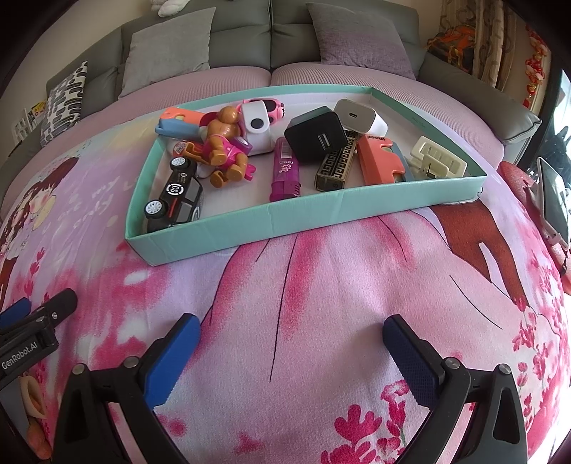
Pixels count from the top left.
Question: Depth of the white charger at [357, 116] from the viewer?
[A] 30.9 cm
[B] 16.1 cm
Answer: B

Question: Quick one: the orange case at [378, 159] or the teal tray at [310, 213], which is farther out from the camera?
[A] the orange case
[B] the teal tray
Answer: A

Question: Which has the larger depth value, the black toy car at [175, 198] or the black charger at [316, 137]?
[A] the black charger
[B] the black toy car
Answer: A

